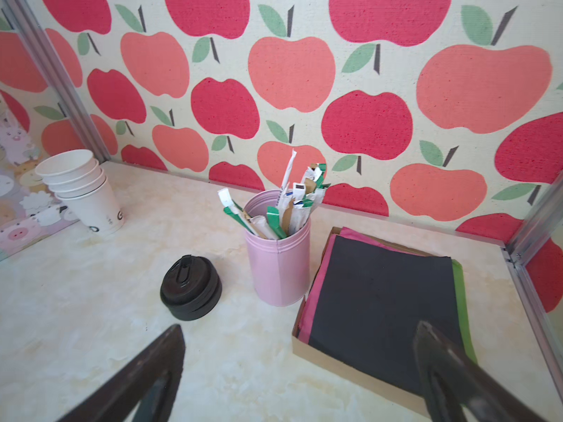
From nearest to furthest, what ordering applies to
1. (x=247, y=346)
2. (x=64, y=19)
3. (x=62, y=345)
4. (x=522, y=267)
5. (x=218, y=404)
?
(x=218, y=404)
(x=247, y=346)
(x=62, y=345)
(x=522, y=267)
(x=64, y=19)

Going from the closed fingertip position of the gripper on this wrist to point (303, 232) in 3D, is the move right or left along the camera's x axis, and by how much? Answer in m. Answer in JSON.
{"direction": "right", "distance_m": 0.026}

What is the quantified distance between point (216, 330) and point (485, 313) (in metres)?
0.442

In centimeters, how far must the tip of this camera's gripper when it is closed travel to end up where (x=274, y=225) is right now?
17.9

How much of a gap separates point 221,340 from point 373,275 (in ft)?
0.860

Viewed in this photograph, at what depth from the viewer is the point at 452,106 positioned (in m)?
0.401

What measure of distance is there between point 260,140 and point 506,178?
0.531 m

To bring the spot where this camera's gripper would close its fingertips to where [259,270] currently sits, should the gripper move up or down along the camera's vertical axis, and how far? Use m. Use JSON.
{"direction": "down", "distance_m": 0.039}

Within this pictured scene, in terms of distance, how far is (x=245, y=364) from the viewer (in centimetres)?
35.7

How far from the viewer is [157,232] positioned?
0.559m

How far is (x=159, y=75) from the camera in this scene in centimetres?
59.0

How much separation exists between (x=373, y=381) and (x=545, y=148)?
47.4 cm

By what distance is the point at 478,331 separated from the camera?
357mm

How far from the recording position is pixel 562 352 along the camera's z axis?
0.366 m

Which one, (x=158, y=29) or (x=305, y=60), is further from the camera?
(x=158, y=29)

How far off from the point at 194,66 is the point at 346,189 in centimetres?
44.4

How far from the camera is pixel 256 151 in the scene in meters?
0.616

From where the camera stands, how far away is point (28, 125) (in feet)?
2.213

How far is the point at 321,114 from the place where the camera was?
0.500m

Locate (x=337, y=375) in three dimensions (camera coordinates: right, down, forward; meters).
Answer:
(0.080, 0.216, 0.337)

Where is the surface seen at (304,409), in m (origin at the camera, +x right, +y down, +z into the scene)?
(0.032, 0.240, 0.315)

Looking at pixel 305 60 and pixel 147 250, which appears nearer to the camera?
pixel 305 60

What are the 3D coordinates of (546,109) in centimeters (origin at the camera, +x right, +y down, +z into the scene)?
(43.9, -15.7, 35.2)

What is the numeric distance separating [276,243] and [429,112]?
14.65 inches

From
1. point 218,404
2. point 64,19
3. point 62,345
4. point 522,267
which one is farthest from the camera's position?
point 64,19

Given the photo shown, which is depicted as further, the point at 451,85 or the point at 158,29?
the point at 158,29

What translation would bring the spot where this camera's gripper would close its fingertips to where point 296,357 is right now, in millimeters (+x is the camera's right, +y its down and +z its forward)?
(17, 156, 261)
